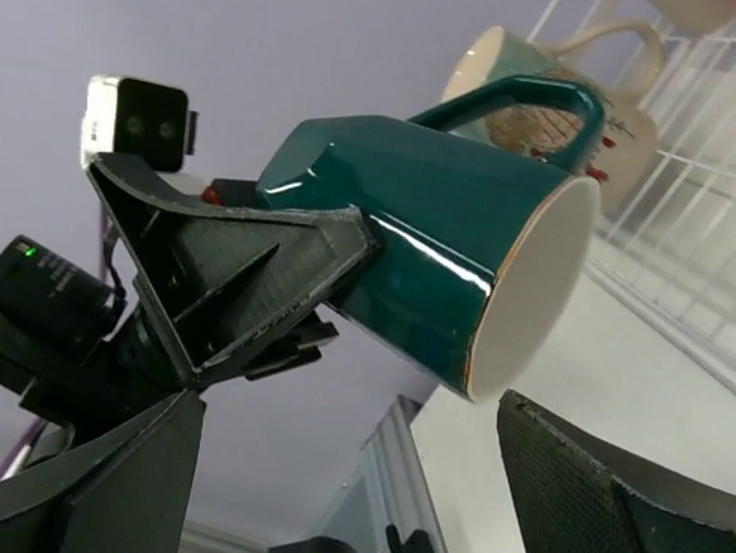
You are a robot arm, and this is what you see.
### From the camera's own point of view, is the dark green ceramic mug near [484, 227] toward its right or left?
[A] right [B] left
[A]

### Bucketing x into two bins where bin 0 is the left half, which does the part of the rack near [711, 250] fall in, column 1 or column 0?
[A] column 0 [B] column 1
[B]

